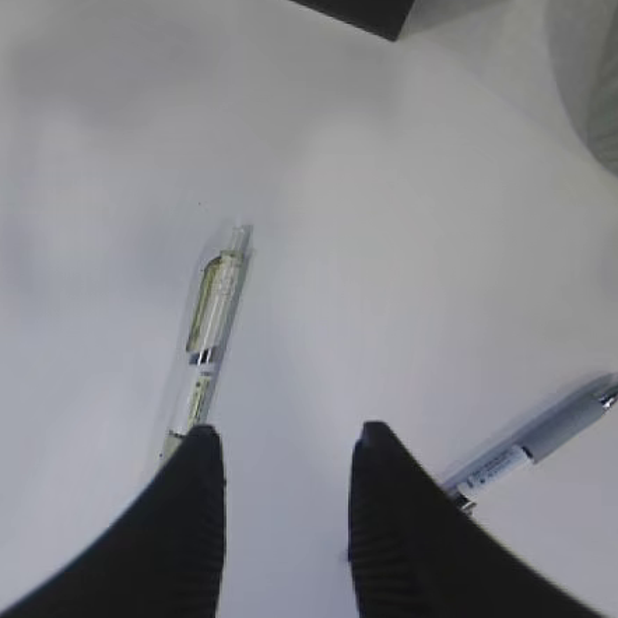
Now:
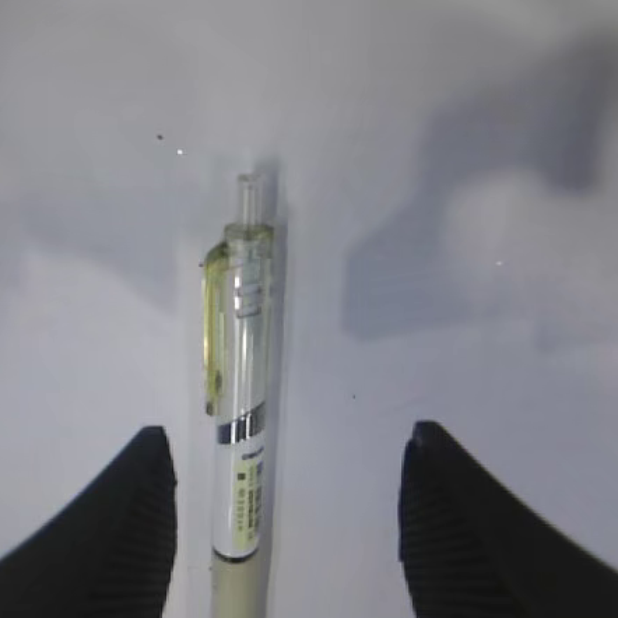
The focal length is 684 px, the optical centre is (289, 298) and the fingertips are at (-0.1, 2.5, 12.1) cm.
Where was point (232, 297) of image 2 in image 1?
[217, 284]
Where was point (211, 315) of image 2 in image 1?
[202, 297]
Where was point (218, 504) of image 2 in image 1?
[181, 400]
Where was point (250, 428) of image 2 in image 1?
[209, 357]
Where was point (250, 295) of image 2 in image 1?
[227, 284]
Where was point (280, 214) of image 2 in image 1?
[248, 250]
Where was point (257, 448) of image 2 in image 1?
[211, 370]
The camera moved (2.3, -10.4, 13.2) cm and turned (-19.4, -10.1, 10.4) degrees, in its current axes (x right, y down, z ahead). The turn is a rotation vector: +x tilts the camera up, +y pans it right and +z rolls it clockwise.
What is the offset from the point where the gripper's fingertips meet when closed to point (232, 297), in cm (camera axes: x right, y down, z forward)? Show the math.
In image 1: (217, 284)
Lens distortion: small
Without the rotation = (217, 284) rotated by (19.4, 10.1, -10.4) degrees = (314, 46)
Shift in y = 46 - 297 = -251 px
Pixels from centre = 46 - 298 = -252 px
Depth = (focal length · move down - pixels from centre · move ahead) / shift = (684 · (-10.4) - (-252) · 13.2) / (-251) = (-7113.6 - (-3326.4)) / (-251) = -3787.2 / (-251) = 15.1 cm
Right of the camera = (x - centre x) · depth / focal length = (232 - 289) · 15.1 / 684 = -1.3 cm
Down from the camera = (y - centre y) · depth / focal length = (297 - 298) · 15.1 / 684 = 0.0 cm
Offset = (right, down, depth) - fingertips = (-1.3, 0.0, 15.1) - (-0.1, 2.5, 12.1) = (-1.2, -2.5, 3.0) cm
Between the fingers? no
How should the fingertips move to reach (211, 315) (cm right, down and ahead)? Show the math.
In image 1: (202, 297)
Lens distortion: small
Without the rotation = (202, 297) rotated by (19.4, 10.1, -10.4) degrees = (301, 63)
Shift in y = 63 - 315 = -252 px
Pixels from centre = 63 - 298 = -235 px
Depth = (focal length · move down - pixels from centre · move ahead) / shift = (684 · (-10.4) - (-235) · 13.2) / (-252) = (-7113.6 - (-3102)) / (-252) = -4011.6 / (-252) = 15.9 cm
Right of the camera = (x - centre x) · depth / focal length = (211 - 289) · 15.9 / 684 = -1.8 cm
Down from the camera = (y - centre y) · depth / focal length = (315 - 298) · 15.9 / 684 = 0.4 cm
Offset = (right, down, depth) - fingertips = (-1.8, 0.4, 15.9) - (-0.1, 2.5, 12.1) = (-1.7, -2.1, 3.8) cm
Between the fingers? no
